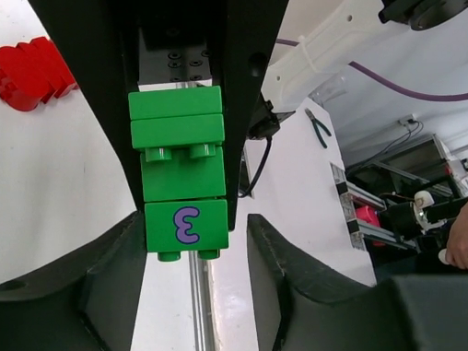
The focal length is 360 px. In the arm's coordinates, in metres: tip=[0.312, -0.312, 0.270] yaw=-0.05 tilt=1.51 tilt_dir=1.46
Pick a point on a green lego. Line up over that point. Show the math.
Green lego: pixel (182, 177)
Spot straight below the gripper: (196, 221)
Error right in the image ≈ -0.016 m
Error up in the image ≈ 0.008 m
Image right, in the arm's axes = (cos(yaw), sin(yaw)) = (cos(-0.05), sin(-0.05)) = (0.999, -0.050)
Image up, in the arm's axes = (-sin(yaw), cos(yaw)) = (0.050, 0.999)
Move = error right × image right + error up × image up = -0.016 × (0.999, -0.050) + 0.008 × (0.050, 0.999) = (-0.016, 0.009) m
New position = tip + move = (0.312, -0.312) + (-0.016, 0.009) = (0.296, -0.303) m
Distance to move = √((-0.016)² + 0.009²) = 0.018 m
Lined up to begin with (within 0.02 m)? 0.018 < 0.02, so yes
